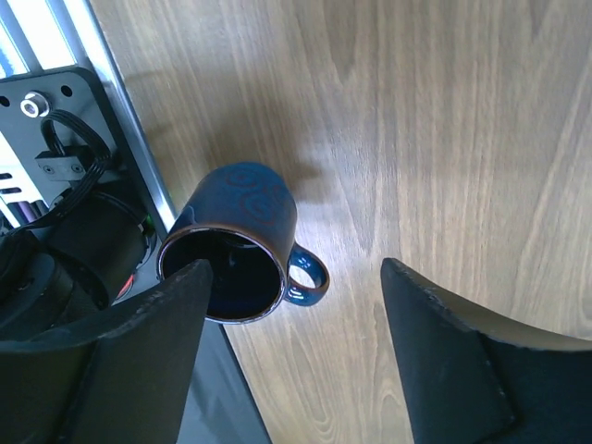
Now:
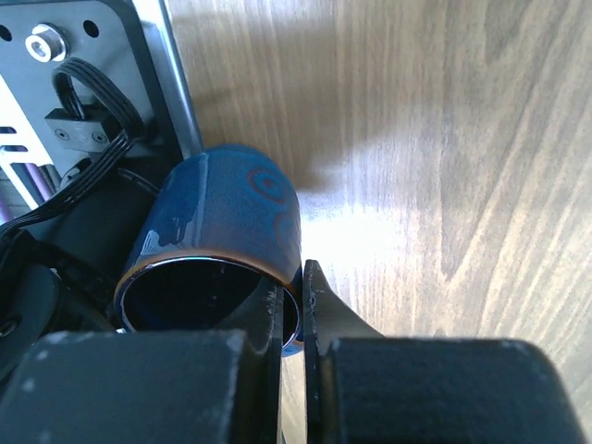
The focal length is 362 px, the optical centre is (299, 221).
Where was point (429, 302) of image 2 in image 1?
[360, 277]
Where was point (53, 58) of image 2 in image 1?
[40, 114]
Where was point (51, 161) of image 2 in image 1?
[40, 196]
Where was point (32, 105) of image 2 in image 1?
[25, 152]
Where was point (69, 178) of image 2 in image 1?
[55, 204]
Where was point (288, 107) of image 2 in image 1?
[215, 131]
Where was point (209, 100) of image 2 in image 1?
[157, 132]
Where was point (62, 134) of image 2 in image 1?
[48, 169]
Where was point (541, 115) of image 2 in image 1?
[389, 113]
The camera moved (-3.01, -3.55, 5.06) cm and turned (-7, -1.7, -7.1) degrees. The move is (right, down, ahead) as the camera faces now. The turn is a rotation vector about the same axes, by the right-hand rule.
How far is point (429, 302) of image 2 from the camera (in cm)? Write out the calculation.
Same point in image 1: (360, 277)
Lens distortion: small
With the camera's turn undone = (360, 277) rotated by (7, 1.7, 7.1) degrees = (366, 240)
Parallax in x = 366 − 429 = -63 px
Pixels from centre = 366 − 299 = 67 px
Depth = (focal length × move right − pixels from centre × move ahead) ÷ parallax = (362 × (-3.01) − 67 × 5.06) ÷ (-63) = (-1089.62 − 339.02) ÷ (-63) = -1428.64 ÷ (-63) = 22.7 cm
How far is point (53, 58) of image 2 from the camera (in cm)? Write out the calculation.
Same point in image 1: (40, 114)
Lens distortion: small
With the camera's turn undone = (40, 114) rotated by (7, 1.7, 7.1) degrees = (62, 35)
Parallax in y = 35 − 58 = -23 px
Pixels from centre = 35 − 221 = -186 px
Depth = (focal length × move down − pixels from centre × move ahead) ÷ parallax = (362 × (-3.55) − (-186) × 5.06) ÷ (-23) = (-1285.1 − (-941.16)) ÷ (-23) = -343.94 ÷ (-23) = 15.0 cm
